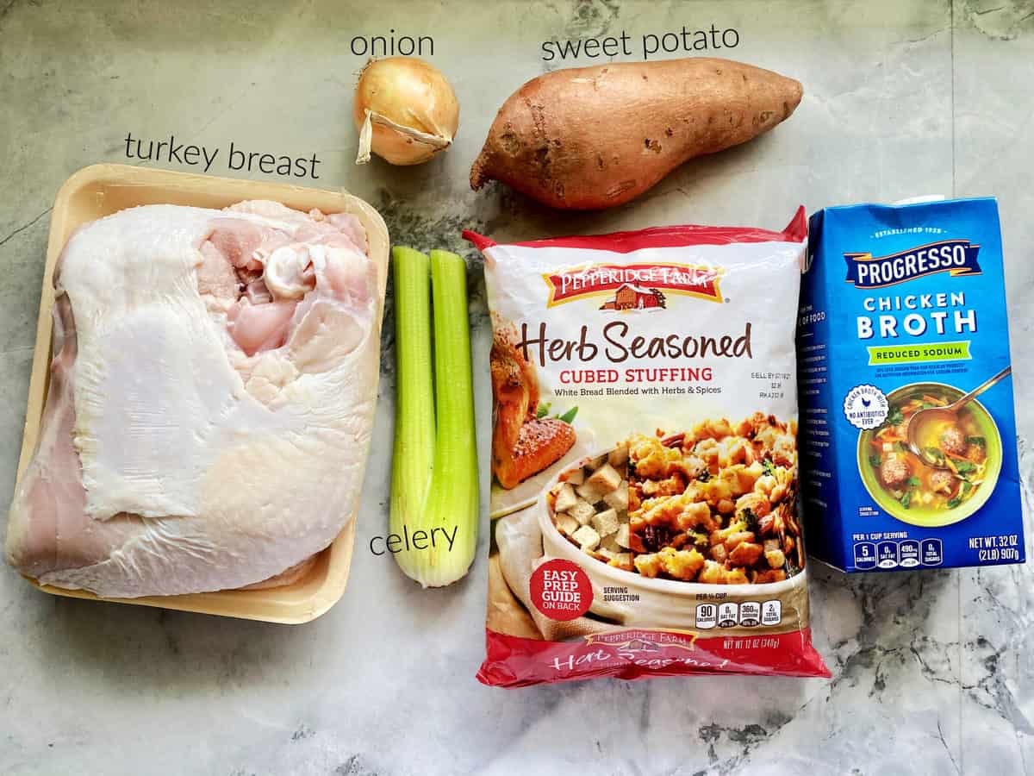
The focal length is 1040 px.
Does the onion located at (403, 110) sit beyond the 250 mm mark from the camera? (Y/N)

Y

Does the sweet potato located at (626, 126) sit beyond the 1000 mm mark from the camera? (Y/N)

N

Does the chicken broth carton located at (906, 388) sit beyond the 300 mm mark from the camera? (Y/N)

Y

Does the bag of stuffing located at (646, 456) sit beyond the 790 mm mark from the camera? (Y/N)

N

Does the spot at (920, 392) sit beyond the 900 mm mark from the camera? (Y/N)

N

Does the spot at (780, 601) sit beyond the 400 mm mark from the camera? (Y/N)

Y

